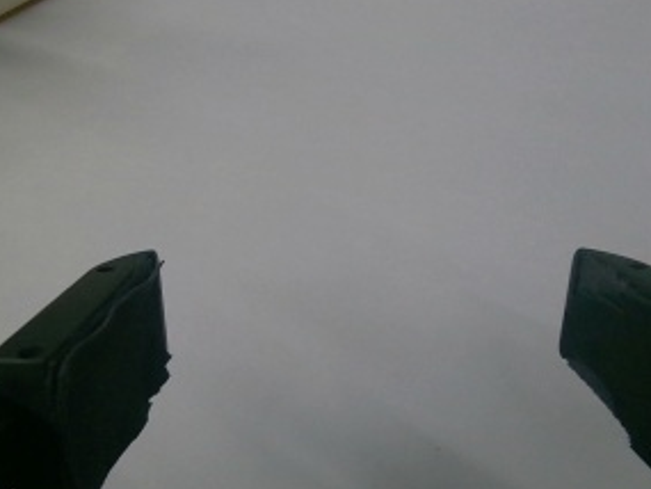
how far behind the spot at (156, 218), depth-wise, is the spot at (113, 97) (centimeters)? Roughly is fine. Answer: 6 cm.
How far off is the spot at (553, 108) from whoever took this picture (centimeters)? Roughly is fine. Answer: 21 cm.
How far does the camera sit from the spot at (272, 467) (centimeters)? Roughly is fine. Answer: 13 cm.
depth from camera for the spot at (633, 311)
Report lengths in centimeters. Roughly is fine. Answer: 8 cm.
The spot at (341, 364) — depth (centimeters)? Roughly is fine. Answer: 15 cm.
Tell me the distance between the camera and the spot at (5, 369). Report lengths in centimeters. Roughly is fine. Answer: 6 cm.
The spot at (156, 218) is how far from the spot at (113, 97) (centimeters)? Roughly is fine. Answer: 10 cm.
